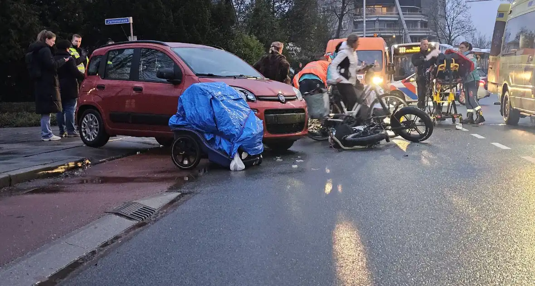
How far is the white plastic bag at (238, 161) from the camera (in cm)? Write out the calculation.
Opposite edges: (237, 152), (237, 170)
Actual size ≈ 24.4 cm
Apparent size = 170 - 152 = 18 px
Focal length ≈ 580 px
Depth = focal length * actual size / apparent size = 580 * 24.4 / 18 = 786.2 cm
